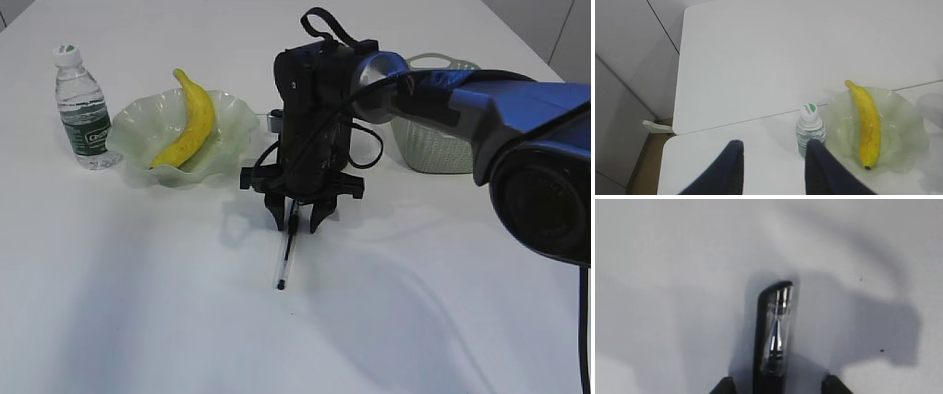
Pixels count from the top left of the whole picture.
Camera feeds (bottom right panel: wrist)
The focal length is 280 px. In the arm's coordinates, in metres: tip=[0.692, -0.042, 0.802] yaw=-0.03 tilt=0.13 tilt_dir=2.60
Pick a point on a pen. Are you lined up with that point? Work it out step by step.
Pen: pixel (773, 347)
Spot straight below the gripper: (776, 383)
Gap right in the image ~ -0.001 m
Gap up in the image ~ 0.019 m
Image right, in the arm's axes = (cos(yaw), sin(yaw)) = (cos(-0.03), sin(-0.03)) = (1.000, -0.030)
Image up, in the arm's axes = (-sin(yaw), cos(yaw)) = (0.030, 1.000)
Move = gap right * image right + gap up * image up = -0.001 * (1.000, -0.030) + 0.019 * (0.030, 1.000) = (0.000, 0.019) m
Goal = tip + move = (0.692, -0.042) + (0.000, 0.019) = (0.692, -0.023) m
Distance to move = sqrt(0.000**2 + 0.019**2) = 0.019 m
Lined up (within 0.02 m)? 0.019 < 0.02, so yes
